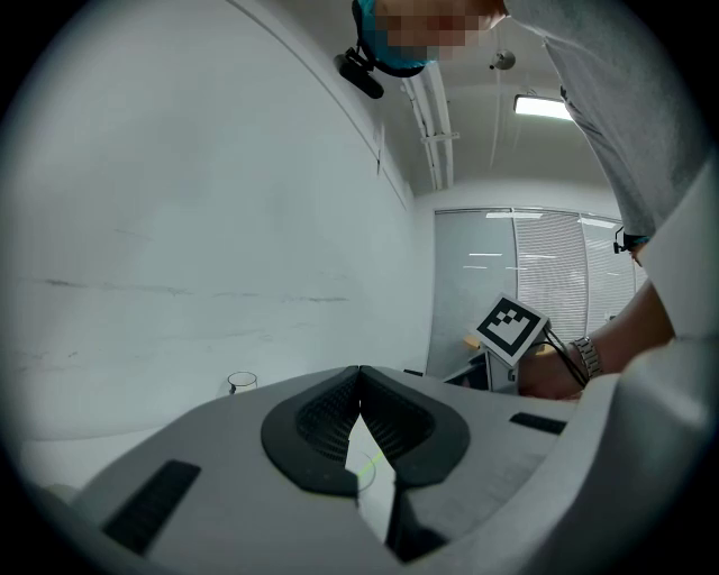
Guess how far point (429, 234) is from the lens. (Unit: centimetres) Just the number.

196.0

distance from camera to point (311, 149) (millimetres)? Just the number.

603

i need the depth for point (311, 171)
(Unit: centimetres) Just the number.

61.8

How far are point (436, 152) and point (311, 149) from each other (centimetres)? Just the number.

161.5

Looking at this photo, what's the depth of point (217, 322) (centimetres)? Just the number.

34.5

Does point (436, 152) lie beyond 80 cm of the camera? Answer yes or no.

Yes

